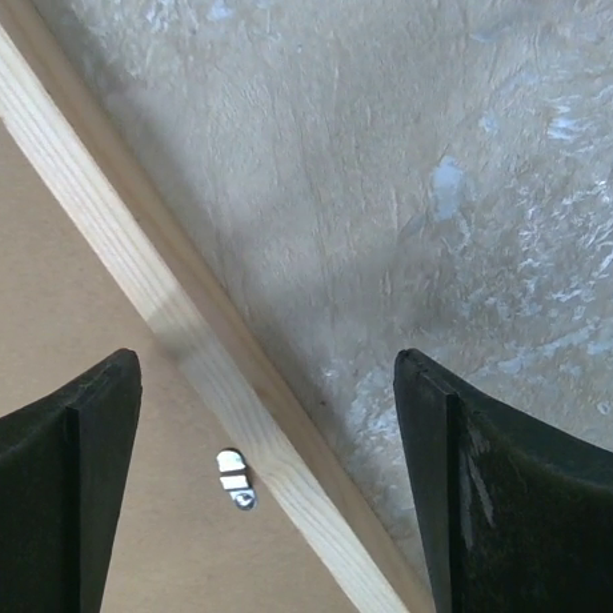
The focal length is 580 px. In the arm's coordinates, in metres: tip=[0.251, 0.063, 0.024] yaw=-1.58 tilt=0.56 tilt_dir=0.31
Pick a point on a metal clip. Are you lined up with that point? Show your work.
Metal clip: at (233, 477)
Where the gripper would land: (279, 333)
Error right in the image ≈ -0.014 m
Error up in the image ≈ -0.046 m
Image right, in the arm's axes = (cos(yaw), sin(yaw)) = (cos(-1.58), sin(-1.58)) = (-0.009, -1.000)
Image up, in the arm's axes = (-sin(yaw), cos(yaw)) = (1.000, -0.009)
Move = error right · image right + error up · image up = -0.014 · (-0.009, -1.000) + (-0.046) · (1.000, -0.009) = (-0.046, 0.014) m
New position = tip + move = (0.251, 0.063) + (-0.046, 0.014) = (0.205, 0.077) m
Length of the move = √((-0.046)² + 0.014²) = 0.048 m
Lined up (within 0.02 m)? 0.048 ≥ 0.02, so no
